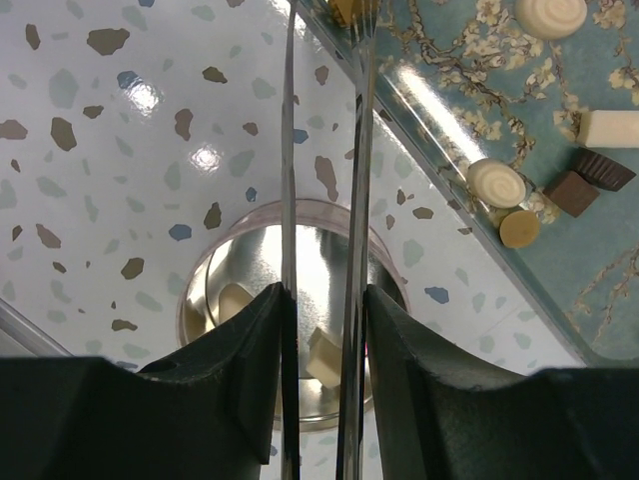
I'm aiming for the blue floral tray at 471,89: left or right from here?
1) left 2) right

2)

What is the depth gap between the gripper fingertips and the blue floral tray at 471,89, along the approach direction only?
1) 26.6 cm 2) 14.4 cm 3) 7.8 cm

2)

